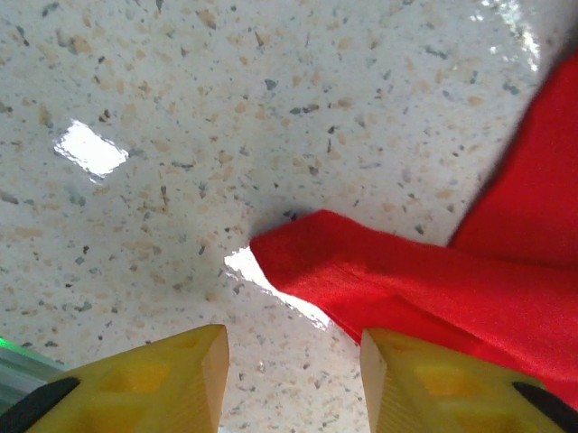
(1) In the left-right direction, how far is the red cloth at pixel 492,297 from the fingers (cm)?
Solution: To line the gripper up with the red cloth at pixel 492,297, it needs to move 5.7 cm right.
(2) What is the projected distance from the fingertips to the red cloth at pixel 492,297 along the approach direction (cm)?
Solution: The remaining forward travel before the fingers are even with the red cloth at pixel 492,297 is 1.2 cm.
